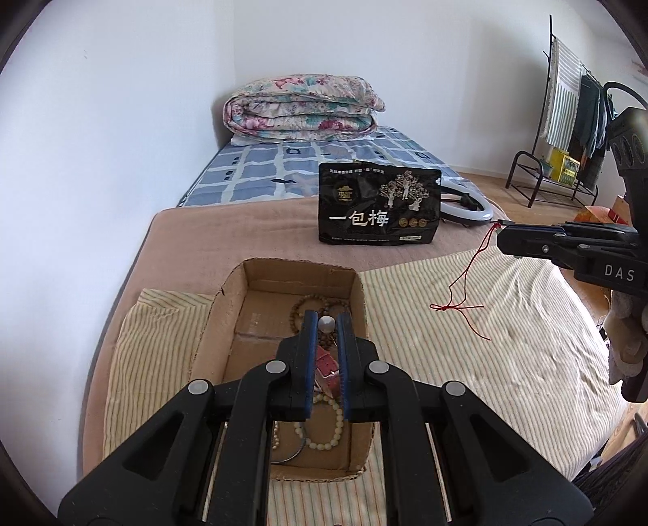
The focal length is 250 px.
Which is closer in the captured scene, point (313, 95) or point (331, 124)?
point (313, 95)

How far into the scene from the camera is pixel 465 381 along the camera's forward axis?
26.3 cm

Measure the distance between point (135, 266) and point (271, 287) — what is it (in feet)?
1.000

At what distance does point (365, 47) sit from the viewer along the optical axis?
3.762 feet

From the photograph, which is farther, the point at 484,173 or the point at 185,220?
the point at 484,173

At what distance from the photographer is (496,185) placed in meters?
1.667

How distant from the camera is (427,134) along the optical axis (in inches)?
62.34

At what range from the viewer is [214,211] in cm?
55.2

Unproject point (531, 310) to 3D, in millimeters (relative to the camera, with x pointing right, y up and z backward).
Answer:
(388, -105, -341)

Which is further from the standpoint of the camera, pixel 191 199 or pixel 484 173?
pixel 484 173

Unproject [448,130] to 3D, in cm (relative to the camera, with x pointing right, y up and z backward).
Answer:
(94.5, 94.9, -156.5)

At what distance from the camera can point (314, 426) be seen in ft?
0.733

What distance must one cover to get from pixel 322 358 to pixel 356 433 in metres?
0.091

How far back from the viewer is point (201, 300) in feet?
1.148

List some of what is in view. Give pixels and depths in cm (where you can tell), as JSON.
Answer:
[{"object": "cardboard box", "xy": [227, 307], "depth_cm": 30.3}, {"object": "pale bead", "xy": [327, 322]}, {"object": "pearl bracelet", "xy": [328, 436]}, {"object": "black snack bag", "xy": [378, 208], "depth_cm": 45.2}, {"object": "red strap", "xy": [328, 368], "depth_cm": 23.0}]

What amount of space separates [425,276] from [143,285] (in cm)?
50.7

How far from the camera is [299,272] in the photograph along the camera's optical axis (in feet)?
1.139

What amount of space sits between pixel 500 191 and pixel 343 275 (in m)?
1.914
